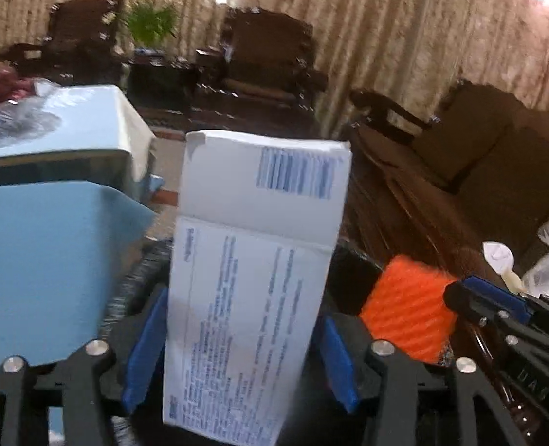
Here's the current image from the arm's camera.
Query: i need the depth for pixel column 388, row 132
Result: Estimated at 167.9cm.
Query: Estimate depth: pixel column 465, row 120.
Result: Around 142.5cm.
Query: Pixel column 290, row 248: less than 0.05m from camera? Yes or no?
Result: no
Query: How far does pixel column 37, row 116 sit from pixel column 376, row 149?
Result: Roughly 137.4cm.
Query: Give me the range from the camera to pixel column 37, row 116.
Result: Estimated at 50.6cm.
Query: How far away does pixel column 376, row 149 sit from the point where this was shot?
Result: Approximately 138.0cm.
